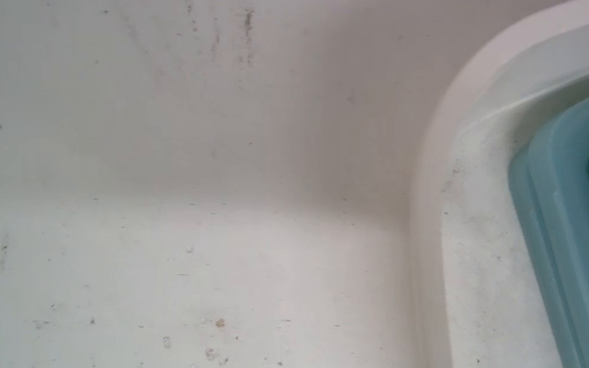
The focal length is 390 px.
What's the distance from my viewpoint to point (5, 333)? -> 199mm
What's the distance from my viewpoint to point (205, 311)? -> 195mm
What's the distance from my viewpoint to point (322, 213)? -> 197mm
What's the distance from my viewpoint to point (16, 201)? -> 206mm
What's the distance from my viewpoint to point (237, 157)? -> 203mm
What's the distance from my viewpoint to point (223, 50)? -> 209mm
